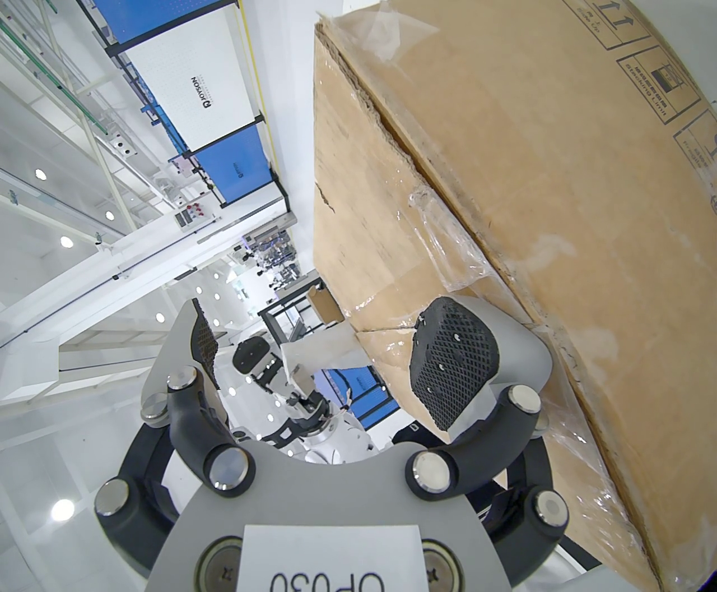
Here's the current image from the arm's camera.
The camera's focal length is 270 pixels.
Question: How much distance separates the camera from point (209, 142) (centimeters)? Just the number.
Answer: 332.3

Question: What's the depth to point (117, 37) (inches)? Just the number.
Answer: 74.4

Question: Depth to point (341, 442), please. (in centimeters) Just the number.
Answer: 41.7

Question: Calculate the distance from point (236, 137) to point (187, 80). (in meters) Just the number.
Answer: 0.976

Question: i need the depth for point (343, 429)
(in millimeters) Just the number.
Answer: 421

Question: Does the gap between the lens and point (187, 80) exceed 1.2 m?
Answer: yes

